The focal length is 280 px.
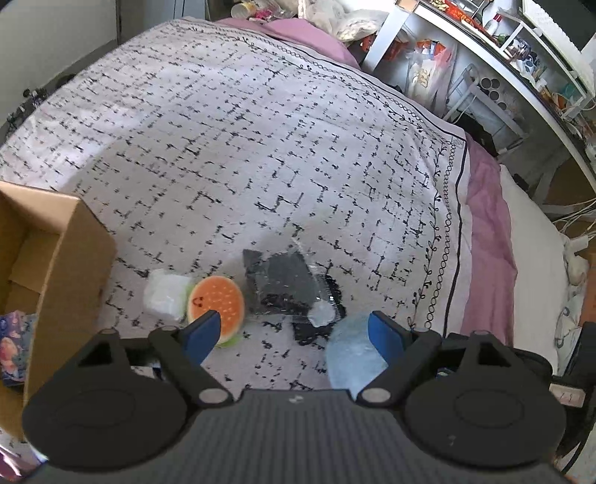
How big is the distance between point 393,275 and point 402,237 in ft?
0.180

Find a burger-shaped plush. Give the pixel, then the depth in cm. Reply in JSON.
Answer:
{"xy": [218, 298], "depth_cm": 21.6}

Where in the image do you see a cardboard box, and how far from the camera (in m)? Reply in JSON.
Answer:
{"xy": [71, 268], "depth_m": 0.158}

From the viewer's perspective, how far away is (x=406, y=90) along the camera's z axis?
0.754 meters

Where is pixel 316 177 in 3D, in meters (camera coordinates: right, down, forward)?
(0.025, -0.086, 0.329)

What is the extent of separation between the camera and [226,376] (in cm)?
21.8

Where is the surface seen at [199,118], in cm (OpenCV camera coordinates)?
(-13.1, -17.8, 33.6)

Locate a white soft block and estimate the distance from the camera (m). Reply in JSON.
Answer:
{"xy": [164, 294], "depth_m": 0.208}

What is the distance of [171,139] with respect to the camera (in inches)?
12.14

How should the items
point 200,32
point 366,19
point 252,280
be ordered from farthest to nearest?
point 366,19
point 200,32
point 252,280

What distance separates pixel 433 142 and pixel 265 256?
40.8 cm

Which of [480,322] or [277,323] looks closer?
[277,323]

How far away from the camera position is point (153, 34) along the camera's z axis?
1.329 feet

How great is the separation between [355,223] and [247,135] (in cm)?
17.9

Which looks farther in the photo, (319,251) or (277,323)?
(319,251)

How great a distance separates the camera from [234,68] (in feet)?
1.318

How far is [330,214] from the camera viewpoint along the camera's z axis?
0.313 metres

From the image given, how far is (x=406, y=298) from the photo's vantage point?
0.301 metres

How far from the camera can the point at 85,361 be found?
0.065m

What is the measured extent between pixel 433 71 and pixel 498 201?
524 millimetres
